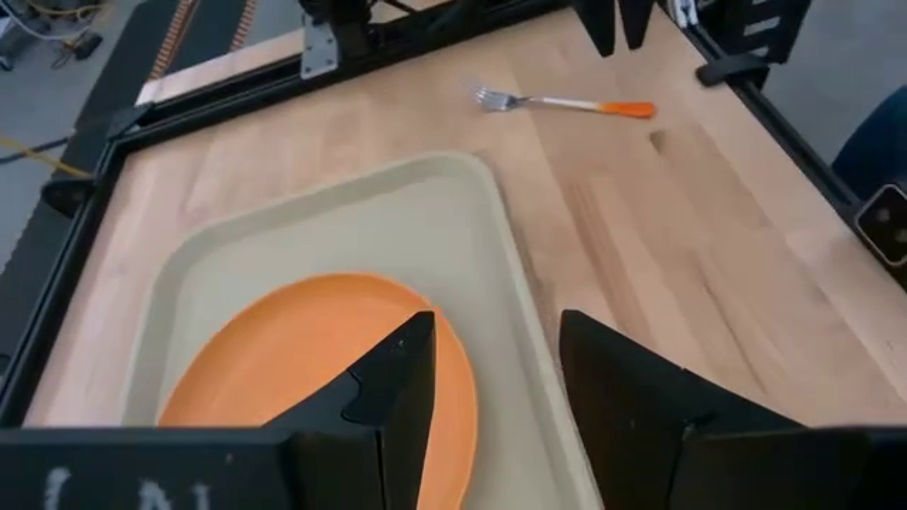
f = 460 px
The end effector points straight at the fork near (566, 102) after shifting 10.4 cm to the right and 4.7 cm up.
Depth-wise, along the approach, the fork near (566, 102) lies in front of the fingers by 42.0 cm.
